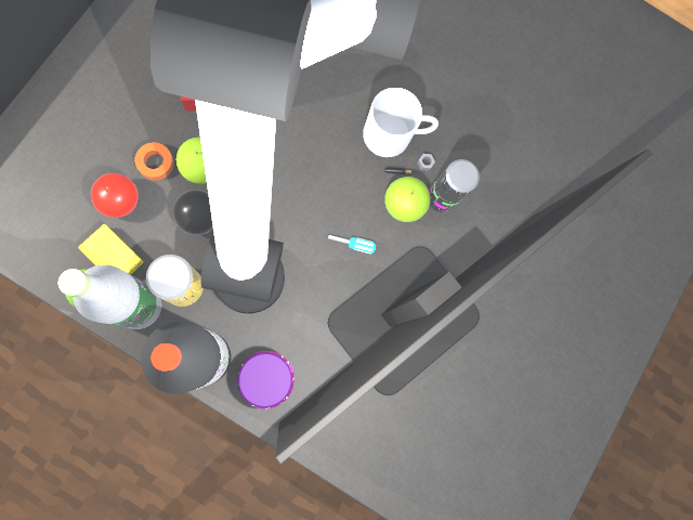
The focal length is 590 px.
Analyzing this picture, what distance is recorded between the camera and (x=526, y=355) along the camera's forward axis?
1.01 m

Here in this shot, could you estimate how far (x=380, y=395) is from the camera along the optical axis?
977mm

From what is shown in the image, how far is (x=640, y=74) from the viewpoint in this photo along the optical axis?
1125mm

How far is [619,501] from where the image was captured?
1653mm

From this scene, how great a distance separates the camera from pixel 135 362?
1.58 meters

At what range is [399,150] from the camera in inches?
40.12

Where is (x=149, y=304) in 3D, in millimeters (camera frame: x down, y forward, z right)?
(67, 884, -293)

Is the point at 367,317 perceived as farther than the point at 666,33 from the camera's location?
No

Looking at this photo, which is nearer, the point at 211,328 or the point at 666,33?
the point at 211,328

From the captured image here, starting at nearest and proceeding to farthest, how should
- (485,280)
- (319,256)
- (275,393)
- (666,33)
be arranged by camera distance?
1. (485,280)
2. (275,393)
3. (319,256)
4. (666,33)

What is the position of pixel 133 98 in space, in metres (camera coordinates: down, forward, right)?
(-0.278, 1.018, -0.365)

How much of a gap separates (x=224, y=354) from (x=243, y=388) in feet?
0.19

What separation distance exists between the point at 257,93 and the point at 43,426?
1.44m

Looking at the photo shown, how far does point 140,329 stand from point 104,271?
22.2 cm

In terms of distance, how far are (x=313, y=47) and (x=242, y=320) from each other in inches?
23.30

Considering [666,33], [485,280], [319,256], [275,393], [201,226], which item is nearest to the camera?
[485,280]

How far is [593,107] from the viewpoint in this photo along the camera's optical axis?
43.43 inches

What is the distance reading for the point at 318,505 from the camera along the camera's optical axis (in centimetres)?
157.1

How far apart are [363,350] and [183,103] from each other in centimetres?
50.9

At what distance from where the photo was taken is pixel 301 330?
0.98m

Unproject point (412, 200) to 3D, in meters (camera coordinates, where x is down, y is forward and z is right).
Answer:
(-0.096, 0.965, 0.107)

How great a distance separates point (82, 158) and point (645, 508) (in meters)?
1.68

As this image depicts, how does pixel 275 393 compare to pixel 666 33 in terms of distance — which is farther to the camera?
pixel 666 33
